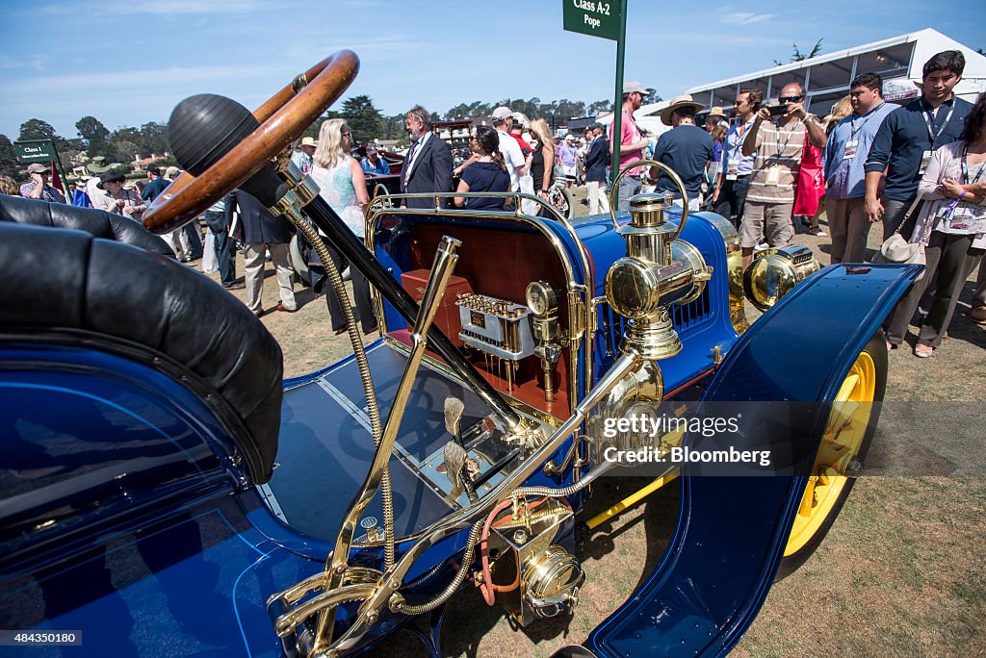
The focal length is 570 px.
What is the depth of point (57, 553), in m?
0.834
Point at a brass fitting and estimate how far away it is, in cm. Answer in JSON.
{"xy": [653, 277], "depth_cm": 120.4}
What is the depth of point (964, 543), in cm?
161.5
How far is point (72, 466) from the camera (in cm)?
83.2
